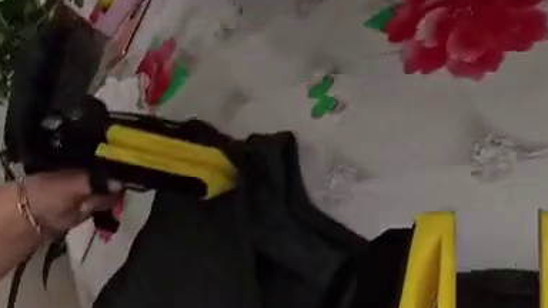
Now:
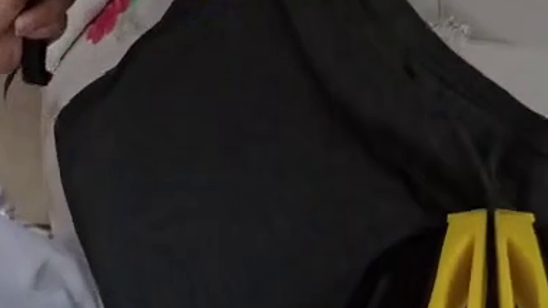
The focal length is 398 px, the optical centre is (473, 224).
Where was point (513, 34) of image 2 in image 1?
[385, 167]
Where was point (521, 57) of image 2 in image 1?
[395, 185]
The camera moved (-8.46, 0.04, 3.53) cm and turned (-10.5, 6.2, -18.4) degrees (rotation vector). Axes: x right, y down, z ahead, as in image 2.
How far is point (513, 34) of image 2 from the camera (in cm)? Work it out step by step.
In image 1: (385, 167)
Lens distortion: too large to triangulate
Estimated depth ≈ 20.5 cm
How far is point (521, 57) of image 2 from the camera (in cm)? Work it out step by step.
In image 1: (395, 185)
Lens distortion: too large to triangulate
Estimated depth ≈ 20.2 cm
